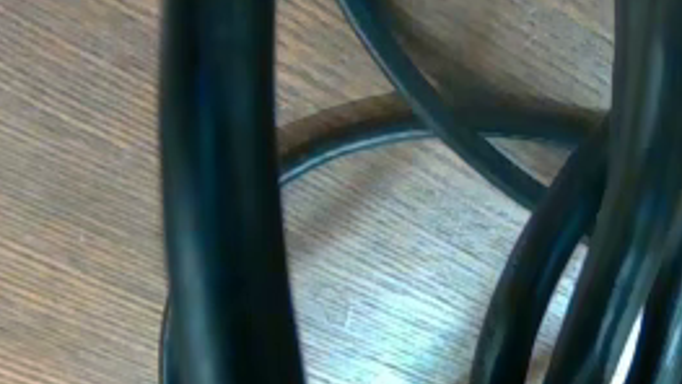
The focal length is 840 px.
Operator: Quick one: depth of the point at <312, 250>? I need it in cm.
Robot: 18.1
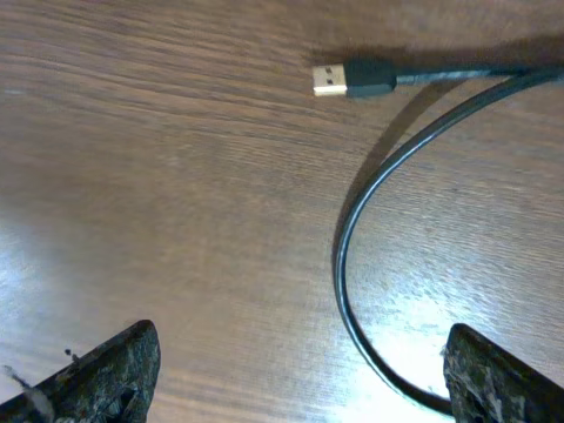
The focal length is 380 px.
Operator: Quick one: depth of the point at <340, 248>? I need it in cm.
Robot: 18.0
